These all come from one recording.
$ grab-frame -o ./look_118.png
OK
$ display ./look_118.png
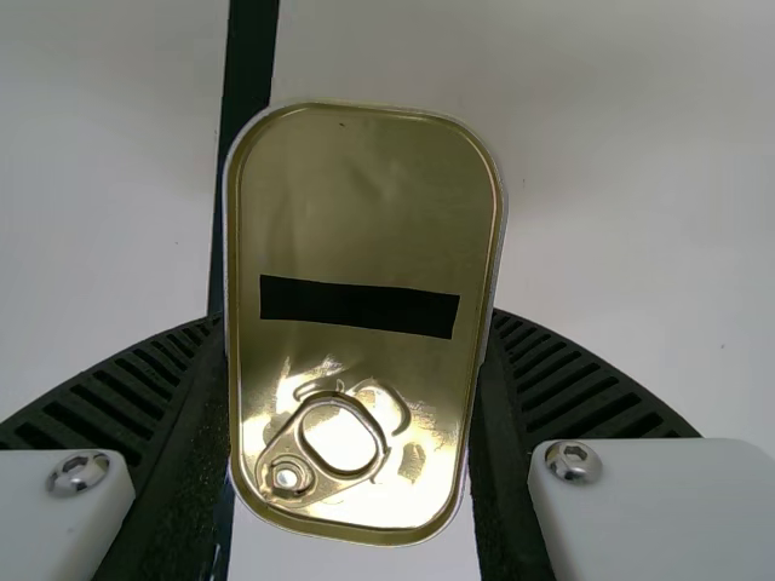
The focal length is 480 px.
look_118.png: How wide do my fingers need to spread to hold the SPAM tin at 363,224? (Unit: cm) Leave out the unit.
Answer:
5.4
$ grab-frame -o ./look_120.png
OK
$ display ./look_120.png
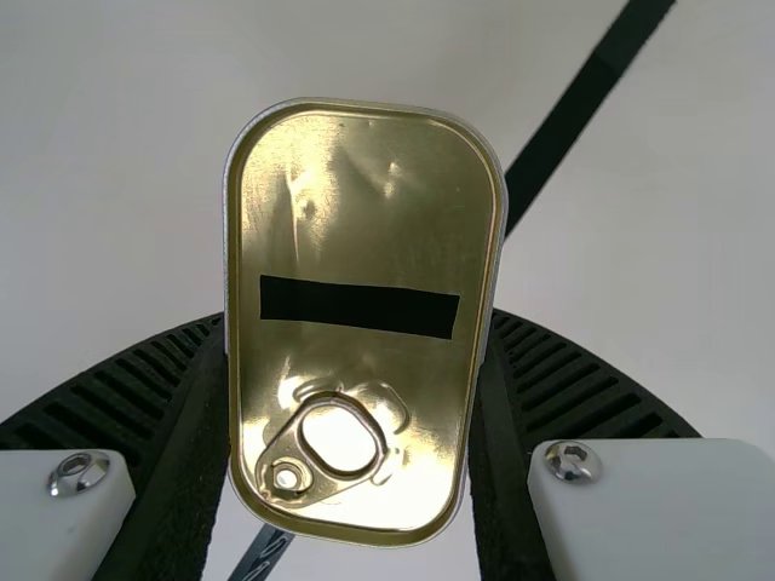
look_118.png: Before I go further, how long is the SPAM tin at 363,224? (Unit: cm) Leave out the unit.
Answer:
9.3
